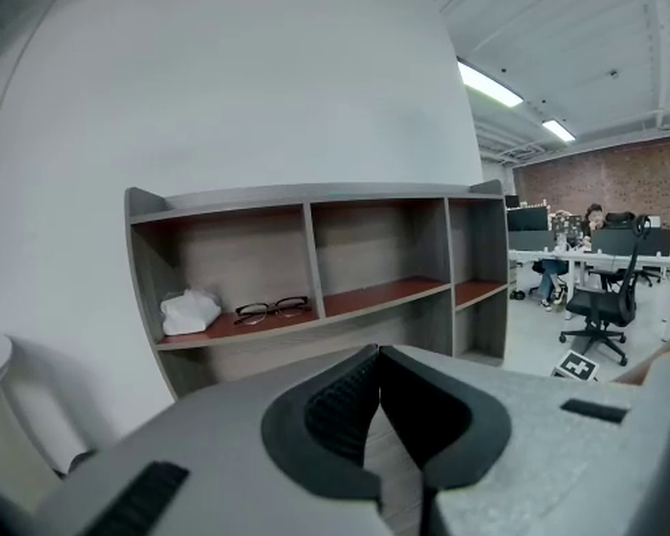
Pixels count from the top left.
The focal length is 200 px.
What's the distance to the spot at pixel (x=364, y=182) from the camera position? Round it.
Approx. 48 cm.
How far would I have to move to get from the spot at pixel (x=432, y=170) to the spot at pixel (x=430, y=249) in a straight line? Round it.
Approx. 26 cm.
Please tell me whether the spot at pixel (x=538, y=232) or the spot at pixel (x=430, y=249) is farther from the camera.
The spot at pixel (x=538, y=232).
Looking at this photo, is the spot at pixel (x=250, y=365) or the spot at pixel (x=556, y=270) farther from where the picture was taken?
The spot at pixel (x=556, y=270).
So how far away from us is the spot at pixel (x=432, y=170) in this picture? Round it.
Approx. 52 cm.
